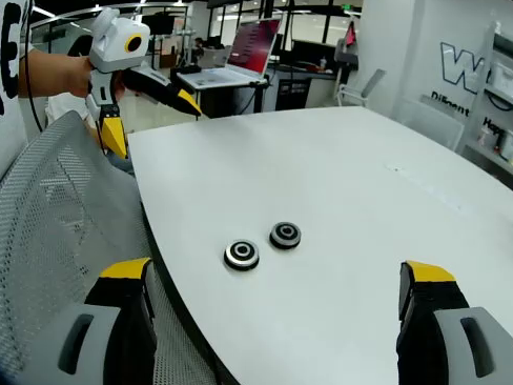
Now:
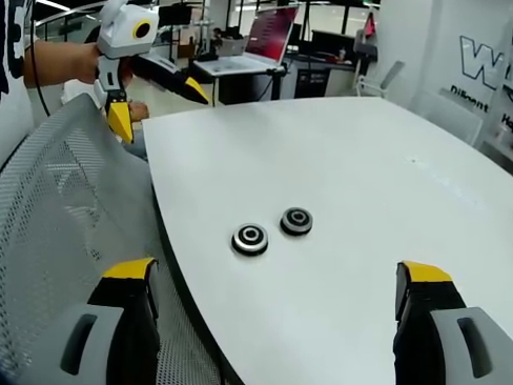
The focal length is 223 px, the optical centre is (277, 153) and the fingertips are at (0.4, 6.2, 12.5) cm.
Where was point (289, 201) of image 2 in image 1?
[277, 215]
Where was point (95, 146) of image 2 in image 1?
[84, 164]
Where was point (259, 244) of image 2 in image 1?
[250, 259]
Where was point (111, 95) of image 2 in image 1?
[104, 109]
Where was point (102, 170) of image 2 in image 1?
[91, 187]
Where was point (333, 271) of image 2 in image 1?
[322, 283]
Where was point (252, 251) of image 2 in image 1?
[244, 267]
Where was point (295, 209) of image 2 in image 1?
[284, 224]
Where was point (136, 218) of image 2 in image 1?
[126, 233]
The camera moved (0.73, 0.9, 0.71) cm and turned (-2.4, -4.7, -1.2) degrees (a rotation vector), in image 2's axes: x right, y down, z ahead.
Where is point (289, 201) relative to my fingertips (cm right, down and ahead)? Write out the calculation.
In image 1: (277, 215)
Lens distortion: small
With the camera's turn undone = (277, 215) rotated by (2.4, 4.7, 1.2) degrees = (294, 205)
Parallax in x = 294 - 289 = 5 px, too small to triangulate
Depth ~ 34.8 cm
Right of the camera = (x - centre x) * depth / focal length = (289 - 277) * 34.8 / 223 = 1.9 cm
Down from the camera = (y - centre y) * depth / focal length = (201 - 153) * 34.8 / 223 = 7.5 cm
From the fingertips = (right, down, depth) - fingertips = (1.9, 7.5, 34.8) - (0.4, 6.2, 12.5) = (1.5, 1.3, 22.3) cm
Between the fingers? no
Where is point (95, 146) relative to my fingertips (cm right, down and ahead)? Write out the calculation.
In image 1: (84, 164)
Lens distortion: too large to triangulate
Depth ~ 21.5 cm
Right of the camera ~ -23.4 cm
Down from the camera ~ -0.9 cm
From the fingertips = (right, down, depth) - fingertips = (-23.4, -0.9, 21.5) - (0.4, 6.2, 12.5) = (-23.8, -7.1, 9.0) cm
Between the fingers? no
